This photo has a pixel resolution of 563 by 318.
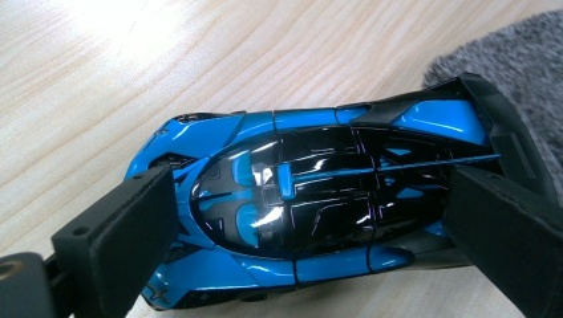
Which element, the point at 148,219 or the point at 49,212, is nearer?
the point at 148,219

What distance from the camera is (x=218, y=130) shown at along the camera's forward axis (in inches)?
4.21

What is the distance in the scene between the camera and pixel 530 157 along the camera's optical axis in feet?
0.330

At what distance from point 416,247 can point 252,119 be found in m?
0.072

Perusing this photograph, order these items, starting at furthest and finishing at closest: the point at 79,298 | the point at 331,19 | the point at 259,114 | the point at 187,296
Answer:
the point at 331,19, the point at 259,114, the point at 187,296, the point at 79,298

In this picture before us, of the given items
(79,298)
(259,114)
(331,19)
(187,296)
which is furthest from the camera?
(331,19)

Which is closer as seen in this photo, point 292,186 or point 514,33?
point 292,186

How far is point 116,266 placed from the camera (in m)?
0.060

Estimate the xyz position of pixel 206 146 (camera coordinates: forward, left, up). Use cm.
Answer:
(10.6, 2.8, 0.5)

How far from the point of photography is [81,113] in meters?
0.134

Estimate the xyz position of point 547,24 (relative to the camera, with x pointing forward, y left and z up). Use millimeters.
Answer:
(170, -158, 80)

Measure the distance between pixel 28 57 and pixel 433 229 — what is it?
199mm

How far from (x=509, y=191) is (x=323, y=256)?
5.4 cm

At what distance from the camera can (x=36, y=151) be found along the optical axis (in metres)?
0.126

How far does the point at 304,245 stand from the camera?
0.303 ft

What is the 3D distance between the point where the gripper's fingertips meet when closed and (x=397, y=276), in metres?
0.054

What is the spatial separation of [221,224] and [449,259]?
0.243 feet

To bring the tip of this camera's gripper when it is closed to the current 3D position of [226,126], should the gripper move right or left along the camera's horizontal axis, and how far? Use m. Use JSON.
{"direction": "left", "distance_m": 0.030}

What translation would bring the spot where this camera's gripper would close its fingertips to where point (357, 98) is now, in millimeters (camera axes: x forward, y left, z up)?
(32, -29, 38)

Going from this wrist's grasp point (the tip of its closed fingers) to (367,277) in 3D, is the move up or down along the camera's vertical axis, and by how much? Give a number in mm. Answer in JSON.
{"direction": "down", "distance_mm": 39}

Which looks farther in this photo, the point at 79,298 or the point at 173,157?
the point at 173,157

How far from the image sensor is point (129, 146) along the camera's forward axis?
129 millimetres

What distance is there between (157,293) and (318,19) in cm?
15.6

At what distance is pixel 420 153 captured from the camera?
102 millimetres

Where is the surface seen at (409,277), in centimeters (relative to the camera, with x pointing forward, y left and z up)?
(11.4, -5.1, -4.7)

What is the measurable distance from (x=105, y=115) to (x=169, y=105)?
0.029 metres

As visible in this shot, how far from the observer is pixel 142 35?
154 millimetres
